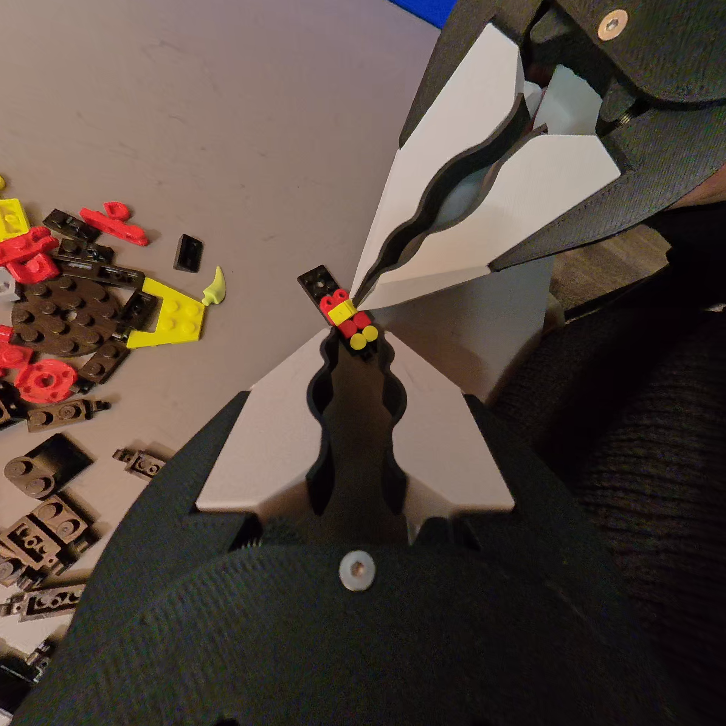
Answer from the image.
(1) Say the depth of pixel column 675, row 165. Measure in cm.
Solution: Somewhere near 7.9 cm.
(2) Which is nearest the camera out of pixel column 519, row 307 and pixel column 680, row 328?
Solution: That would be pixel column 680, row 328.
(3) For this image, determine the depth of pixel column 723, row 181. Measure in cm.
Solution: Around 11.2 cm.
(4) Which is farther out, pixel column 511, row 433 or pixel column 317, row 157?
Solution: I think pixel column 317, row 157.
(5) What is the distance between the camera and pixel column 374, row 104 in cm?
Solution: I'd estimate 20.2 cm.
